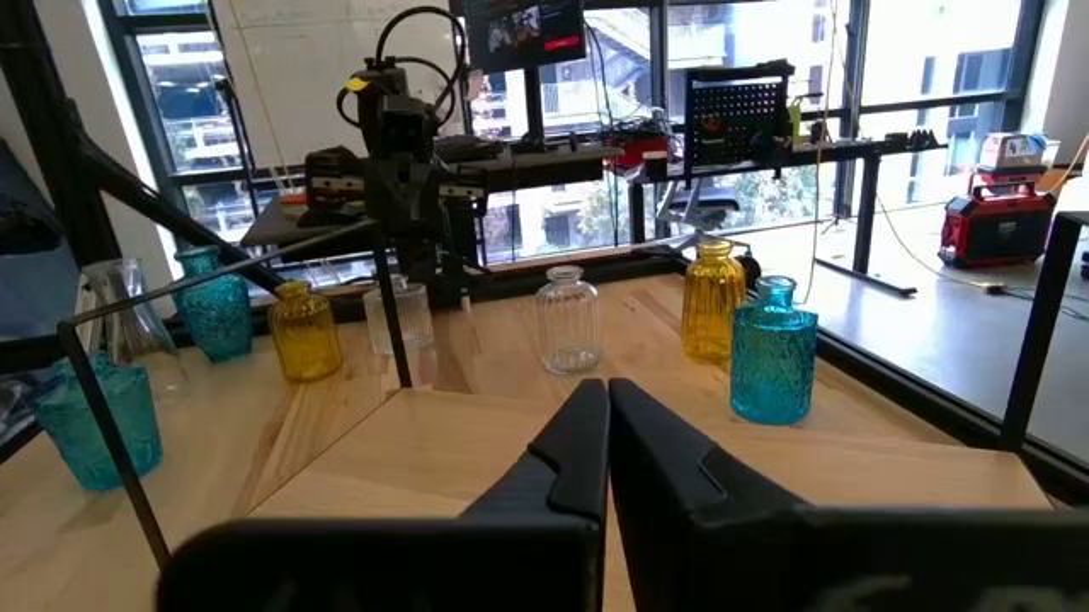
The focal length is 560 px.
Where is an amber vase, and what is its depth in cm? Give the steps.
Pixel: (300, 317)
Edge pixels: (291, 283), (317, 378)
Apparent size = √((317 - 291)² + (378 - 283)²) = 98 px
Actual size ≈ 10.3 cm
Distance = focal length · actual size / apparent size = 560 · 10.3 / 98 = 58.9 cm
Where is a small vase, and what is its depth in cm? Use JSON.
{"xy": [213, 303], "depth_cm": 61.6}
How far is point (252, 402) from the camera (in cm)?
53.6
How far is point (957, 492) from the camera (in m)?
0.284
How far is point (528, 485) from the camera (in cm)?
6.4
